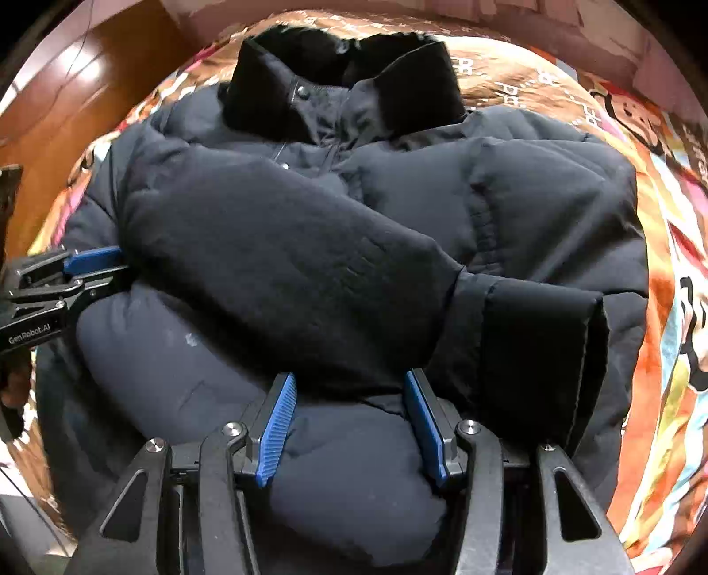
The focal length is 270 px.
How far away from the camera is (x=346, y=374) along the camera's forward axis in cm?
10.9

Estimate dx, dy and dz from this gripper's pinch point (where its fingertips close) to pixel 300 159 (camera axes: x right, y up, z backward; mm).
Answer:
(-41, 159, -68)

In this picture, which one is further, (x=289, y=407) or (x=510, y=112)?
(x=510, y=112)

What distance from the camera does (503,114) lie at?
0.147 m

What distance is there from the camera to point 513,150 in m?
0.110

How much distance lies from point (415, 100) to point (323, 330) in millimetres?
220

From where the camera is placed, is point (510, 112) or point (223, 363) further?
point (510, 112)

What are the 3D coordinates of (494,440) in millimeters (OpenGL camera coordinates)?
(41, -37, -62)

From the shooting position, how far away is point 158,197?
12.4 cm

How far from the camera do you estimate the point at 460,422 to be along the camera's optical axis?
73 mm

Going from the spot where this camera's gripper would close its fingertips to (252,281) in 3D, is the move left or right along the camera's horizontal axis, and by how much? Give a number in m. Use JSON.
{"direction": "left", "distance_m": 0.042}

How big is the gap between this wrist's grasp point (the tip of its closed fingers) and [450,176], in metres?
0.123

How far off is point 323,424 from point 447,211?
0.116 m

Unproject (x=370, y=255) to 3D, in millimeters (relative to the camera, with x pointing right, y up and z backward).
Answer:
(8, 20, -104)

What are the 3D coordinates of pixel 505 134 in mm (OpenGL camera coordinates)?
(111, 124, -141)

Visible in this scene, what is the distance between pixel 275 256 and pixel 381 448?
85mm

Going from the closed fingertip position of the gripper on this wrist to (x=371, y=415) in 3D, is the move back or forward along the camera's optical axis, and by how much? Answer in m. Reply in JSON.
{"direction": "back", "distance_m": 0.028}

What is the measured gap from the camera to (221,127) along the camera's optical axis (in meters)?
0.205

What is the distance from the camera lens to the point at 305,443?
0.086 m

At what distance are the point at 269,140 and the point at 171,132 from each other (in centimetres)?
11.4

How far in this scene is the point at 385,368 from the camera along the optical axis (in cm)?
11.1

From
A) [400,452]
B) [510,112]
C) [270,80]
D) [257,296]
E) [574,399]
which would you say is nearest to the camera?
[574,399]

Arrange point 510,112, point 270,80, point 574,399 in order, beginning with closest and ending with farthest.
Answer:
point 574,399 < point 510,112 < point 270,80

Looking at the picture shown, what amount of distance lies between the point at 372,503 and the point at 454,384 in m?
0.054

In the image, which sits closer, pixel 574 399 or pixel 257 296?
pixel 574 399

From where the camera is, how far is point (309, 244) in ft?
0.356
